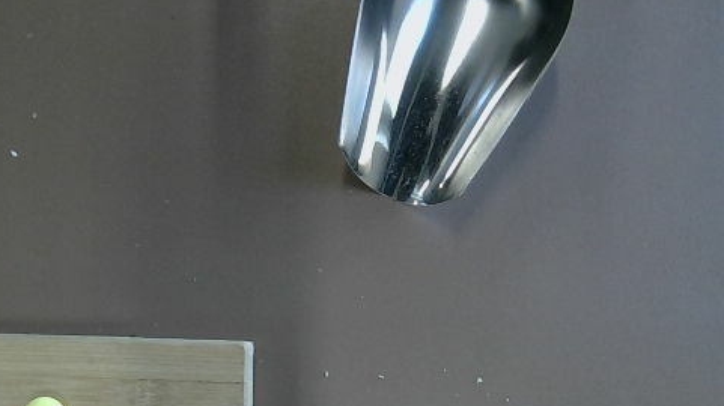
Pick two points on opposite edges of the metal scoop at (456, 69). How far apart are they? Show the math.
Real size ≈ 9.0 cm
Endpoints: (351, 50), (538, 84)
Apparent size = sqrt((538 - 351)^2 + (84 - 50)^2) = 190 px
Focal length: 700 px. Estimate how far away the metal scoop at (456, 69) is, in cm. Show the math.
Distance = focal length * real size / apparent size = 700 * 9.0 / 190 = 33.2 cm
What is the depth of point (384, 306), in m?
0.37
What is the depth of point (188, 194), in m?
0.37
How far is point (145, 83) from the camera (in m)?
0.37
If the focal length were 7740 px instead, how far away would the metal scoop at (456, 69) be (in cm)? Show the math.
Distance = focal length * real size / apparent size = 7740 * 9.0 / 190 = 366.6 cm
